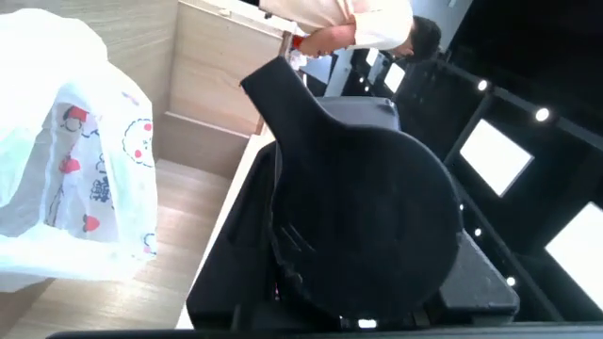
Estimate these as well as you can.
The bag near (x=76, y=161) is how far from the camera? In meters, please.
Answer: Approx. 0.451 meters.
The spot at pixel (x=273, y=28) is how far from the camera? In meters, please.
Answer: Approx. 0.749 meters.
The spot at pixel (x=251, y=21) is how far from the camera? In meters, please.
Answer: Approx. 0.739 meters.
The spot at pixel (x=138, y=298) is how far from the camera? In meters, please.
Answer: Approx. 0.533 meters.
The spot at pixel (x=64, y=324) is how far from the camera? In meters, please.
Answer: Approx. 0.469 meters.
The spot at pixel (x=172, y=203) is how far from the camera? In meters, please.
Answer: Approx. 0.734 meters.
